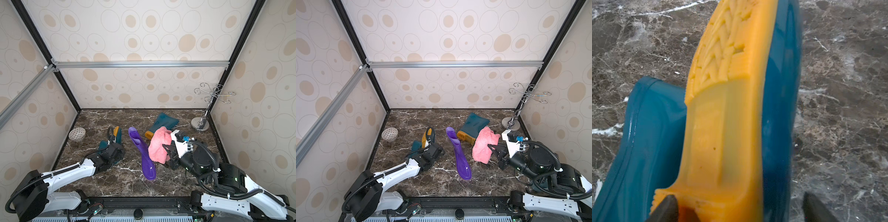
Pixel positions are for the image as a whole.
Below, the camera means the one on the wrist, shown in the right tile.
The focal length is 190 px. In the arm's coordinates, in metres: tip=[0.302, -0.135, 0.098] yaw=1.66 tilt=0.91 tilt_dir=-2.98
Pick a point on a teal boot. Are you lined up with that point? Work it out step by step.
Teal boot: pixel (728, 106)
Spot straight below the gripper: (739, 205)
Offset right in the picture ≈ -0.002 m
Offset up in the picture ≈ 0.038 m
Picture right, in the arm's axes = (cos(yaw), sin(yaw)) = (cos(1.66), sin(1.66)) = (-0.089, 0.996)
Picture up, in the arm's axes = (-sin(yaw), cos(yaw)) = (-0.996, -0.089)
Move = offset right * picture right + offset up * picture up = -0.002 * (-0.089, 0.996) + 0.038 * (-0.996, -0.089) = (-0.038, -0.005) m
Target = tip + move = (0.302, -0.135) + (-0.038, -0.005) = (0.264, -0.140) m
Distance to move = sqrt((-0.038)^2 + (-0.005)^2) = 0.038 m
Lined up (within 0.02 m)? 0.038 >= 0.02, so no
